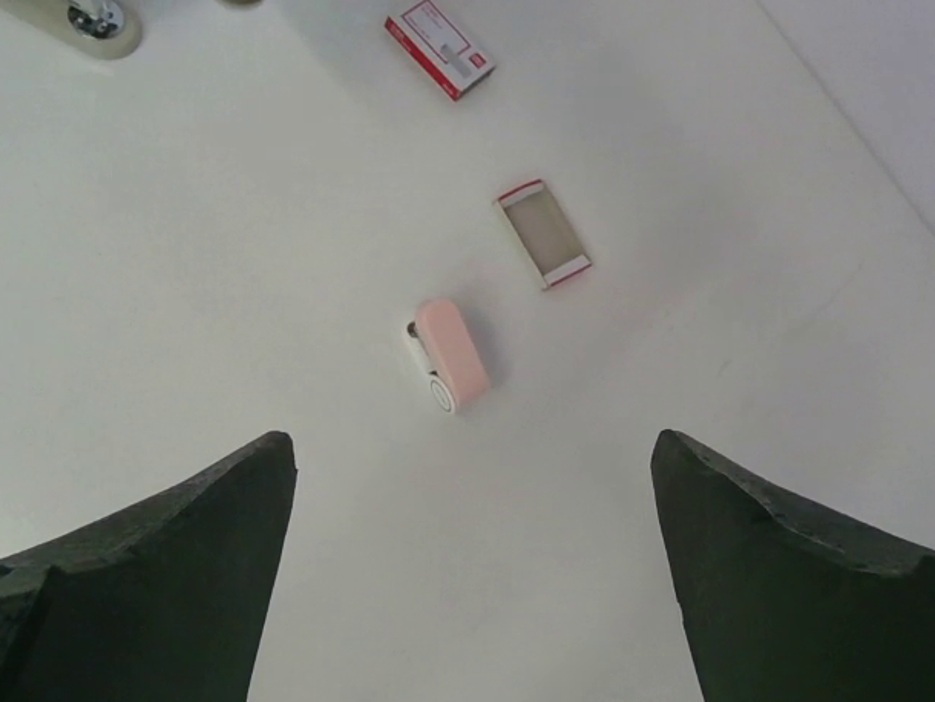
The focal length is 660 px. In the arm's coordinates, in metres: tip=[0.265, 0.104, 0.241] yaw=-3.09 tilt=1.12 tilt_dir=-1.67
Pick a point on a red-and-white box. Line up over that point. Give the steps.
Red-and-white box: pixel (423, 29)
Spot straight below the gripper: (355, 481)
Error right in the image: about 0.034 m
Error up in the image: about 0.293 m
Image right, in the arm's axes = (cos(yaw), sin(yaw)) = (cos(-3.09), sin(-3.09)) = (-0.999, -0.052)
Image up, in the arm's axes = (-sin(yaw), cos(yaw)) = (0.052, -0.999)
Move = error right * image right + error up * image up = 0.034 * (-0.999, -0.052) + 0.293 * (0.052, -0.999) = (-0.019, -0.294) m
New position = tip + move = (0.265, 0.104) + (-0.019, -0.294) = (0.246, -0.190) m
Length of the move = sqrt((-0.019)^2 + (-0.294)^2) = 0.295 m
Already lined up (within 0.02 m)? 0.295 >= 0.02, so no
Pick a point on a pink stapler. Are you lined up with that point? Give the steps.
Pink stapler: pixel (440, 344)
Spot straight below the gripper: (355, 481)
Error right in the image: about 0.042 m
Error up in the image: about 0.075 m
Image right, in the arm's axes = (cos(yaw), sin(yaw)) = (cos(-3.09), sin(-3.09)) = (-0.999, -0.052)
Image up, in the arm's axes = (-sin(yaw), cos(yaw)) = (0.052, -0.999)
Move = error right * image right + error up * image up = 0.042 * (-0.999, -0.052) + 0.075 * (0.052, -0.999) = (-0.038, -0.077) m
New position = tip + move = (0.265, 0.104) + (-0.038, -0.077) = (0.227, 0.027) m
Length of the move = sqrt((-0.038)^2 + (-0.077)^2) = 0.086 m
Lined up (within 0.02 m)? 0.086 >= 0.02, so no
